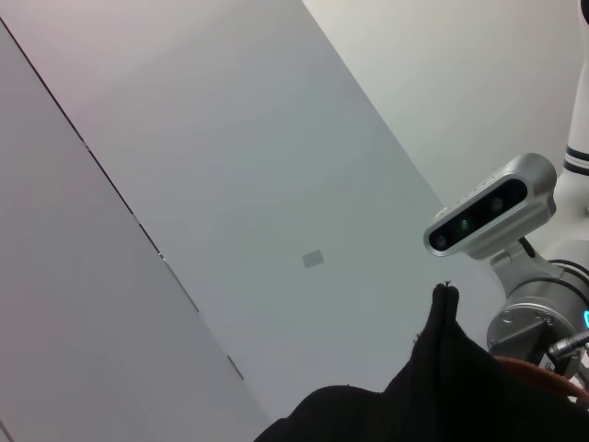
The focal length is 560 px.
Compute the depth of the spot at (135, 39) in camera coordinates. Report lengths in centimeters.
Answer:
roughly 85.5 cm
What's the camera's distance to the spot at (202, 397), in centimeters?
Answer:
roughly 76.3 cm
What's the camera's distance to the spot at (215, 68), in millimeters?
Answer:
roughly 842 mm
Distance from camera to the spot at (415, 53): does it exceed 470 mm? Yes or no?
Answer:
yes
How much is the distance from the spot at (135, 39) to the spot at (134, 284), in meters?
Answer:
roughly 0.373 m
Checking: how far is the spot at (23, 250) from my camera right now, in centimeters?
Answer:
roughly 63.6 cm
